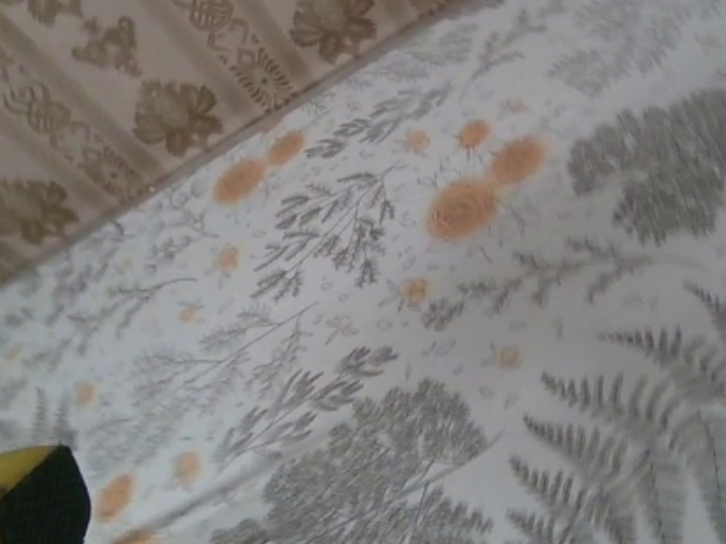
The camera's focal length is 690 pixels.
For this image, determine the depth of the spot at pixel (x=276, y=48). Answer in centimeters. Just the number.
50.6

From this vantage point, how far off is the spot at pixel (x=555, y=244)? Answer in centimeters. Just the number.
32.8

Next: the spot at pixel (x=158, y=16) or the spot at pixel (x=602, y=416), which is closer to the camera?
spot at pixel (x=602, y=416)

Along the viewing direction, how far away is the spot at pixel (x=118, y=171)? Answer in centimeters. Just the number.
54.9

distance from camera to the spot at pixel (x=246, y=290)? Answer in centimeters. Just the number.
41.6

From where this photo was taken, how far away is the spot at pixel (x=132, y=267)? Answer in centimeters. Just the number.
48.5

The spot at pixel (x=246, y=290) from the spot at pixel (x=276, y=48), distance? Answer in centimeters. Just the number.
20.0

